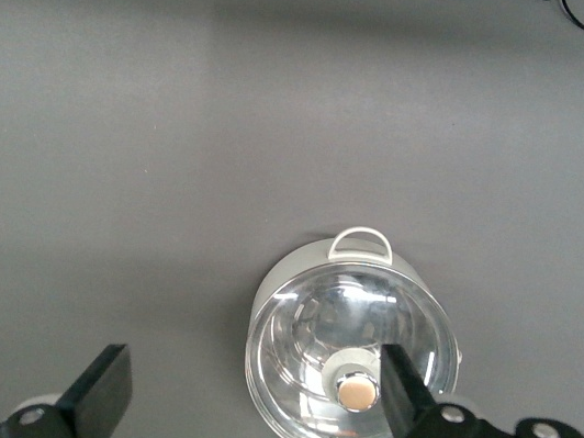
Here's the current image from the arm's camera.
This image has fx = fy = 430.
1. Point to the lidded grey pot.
(351, 356)
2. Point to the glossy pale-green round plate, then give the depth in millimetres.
not found
